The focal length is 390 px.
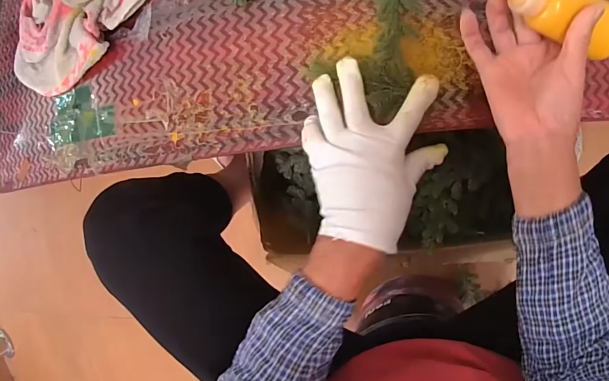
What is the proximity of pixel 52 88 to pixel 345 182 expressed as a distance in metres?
0.450

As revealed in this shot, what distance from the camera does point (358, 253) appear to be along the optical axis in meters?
0.313

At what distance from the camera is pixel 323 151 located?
0.349m

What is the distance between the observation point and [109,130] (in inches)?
17.92

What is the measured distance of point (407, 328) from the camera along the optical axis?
539 mm

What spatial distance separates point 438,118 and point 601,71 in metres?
0.196

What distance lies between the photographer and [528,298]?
0.923 ft

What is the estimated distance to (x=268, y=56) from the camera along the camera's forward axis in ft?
1.297

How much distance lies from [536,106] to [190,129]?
1.135 ft

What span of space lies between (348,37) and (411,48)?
65mm

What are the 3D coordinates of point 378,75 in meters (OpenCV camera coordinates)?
(0.067, -0.108, 0.353)

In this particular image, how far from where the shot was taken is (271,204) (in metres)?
0.630

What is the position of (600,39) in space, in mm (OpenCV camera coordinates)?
(234, -126, 235)

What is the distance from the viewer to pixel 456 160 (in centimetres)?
51.7

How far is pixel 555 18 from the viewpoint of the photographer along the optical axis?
8.78 inches

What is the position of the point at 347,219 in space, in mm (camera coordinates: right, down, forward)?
(36, 25, 329)
